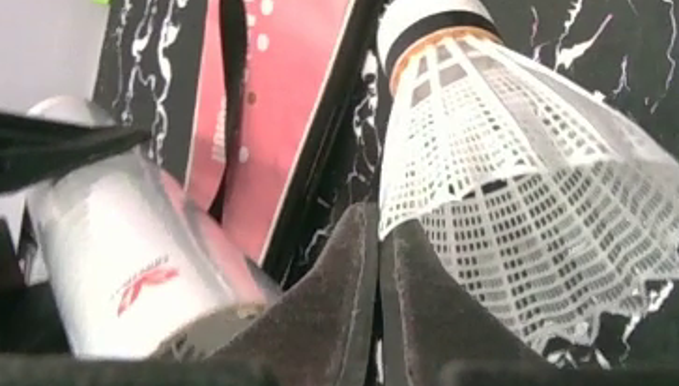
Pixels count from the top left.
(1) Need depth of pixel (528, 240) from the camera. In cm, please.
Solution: 15 centimeters.
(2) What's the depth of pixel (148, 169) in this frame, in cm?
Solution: 37 centimeters.
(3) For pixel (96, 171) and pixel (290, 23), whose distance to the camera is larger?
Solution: Pixel (290, 23).
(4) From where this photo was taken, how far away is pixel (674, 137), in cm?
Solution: 35 centimeters.
